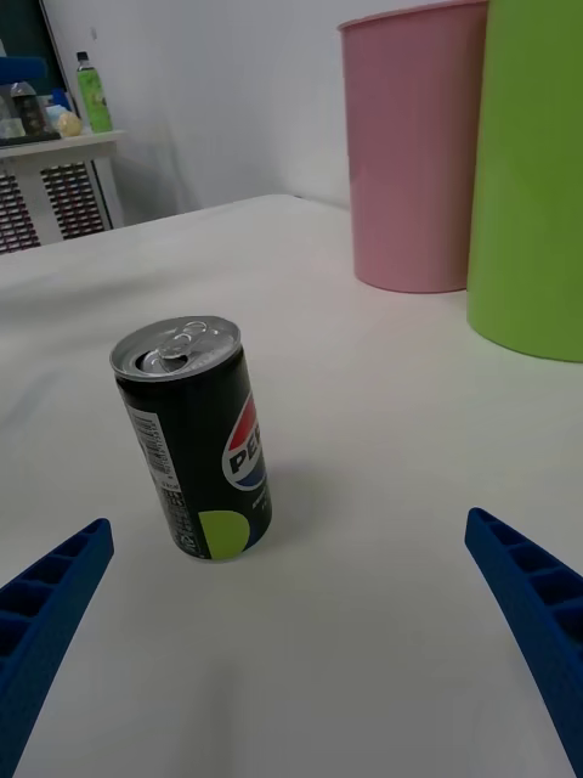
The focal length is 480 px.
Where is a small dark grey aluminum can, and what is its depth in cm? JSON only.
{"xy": [196, 441], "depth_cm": 18.6}
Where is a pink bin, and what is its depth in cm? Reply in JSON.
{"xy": [413, 141], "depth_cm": 38.6}
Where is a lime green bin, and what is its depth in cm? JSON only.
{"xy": [533, 170], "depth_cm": 28.9}
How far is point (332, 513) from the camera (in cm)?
24.3
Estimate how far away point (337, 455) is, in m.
0.280
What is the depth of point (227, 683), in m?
0.178
